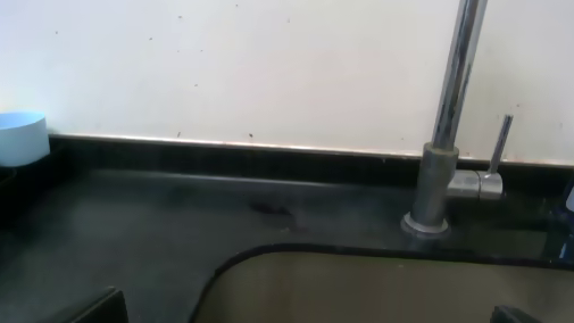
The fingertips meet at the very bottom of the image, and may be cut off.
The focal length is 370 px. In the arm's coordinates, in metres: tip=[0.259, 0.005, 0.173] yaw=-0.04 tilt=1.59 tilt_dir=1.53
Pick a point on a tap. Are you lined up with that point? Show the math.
Tap: pixel (451, 113)
Spot straight below the gripper: below the picture
Offset right in the picture ≈ 0.141 m
Offset up in the picture ≈ 0.296 m
Picture right, in the arm's axes = (cos(yaw), sin(yaw)) = (cos(-0.04), sin(-0.04)) = (0.999, -0.040)
Picture up, in the arm's axes = (-sin(yaw), cos(yaw)) = (0.040, 0.999)
Move = offset right × picture right + offset up × picture up = 0.141 × (0.999, -0.040) + 0.296 × (0.040, 0.999) = (0.153, 0.290) m
Target = tip + move = (0.259, 0.005) + (0.153, 0.290) = (0.412, 0.295) m
Distance to move = √(0.153² + 0.290²) = 0.328 m
Lined up (within 0.02 m)? 0.328 ≥ 0.02, so no
